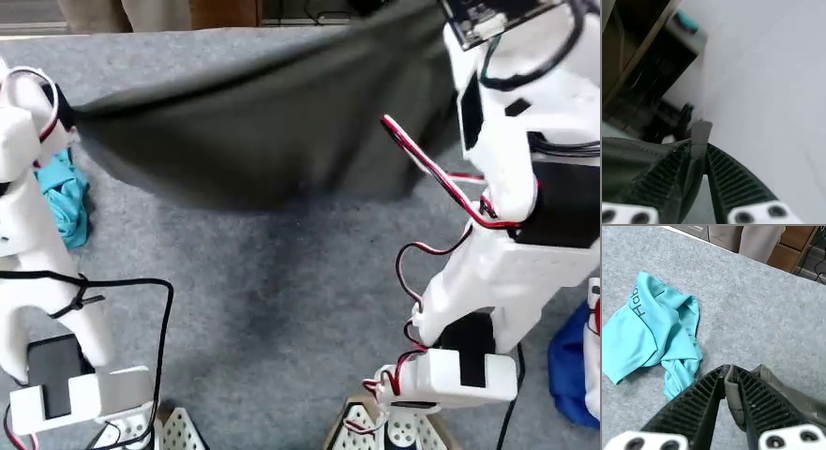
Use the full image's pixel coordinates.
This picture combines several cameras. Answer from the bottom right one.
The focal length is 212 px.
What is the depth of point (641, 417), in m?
0.332
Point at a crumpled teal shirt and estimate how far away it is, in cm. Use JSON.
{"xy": [646, 338], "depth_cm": 35.5}
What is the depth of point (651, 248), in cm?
45.7
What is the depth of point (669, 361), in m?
0.353
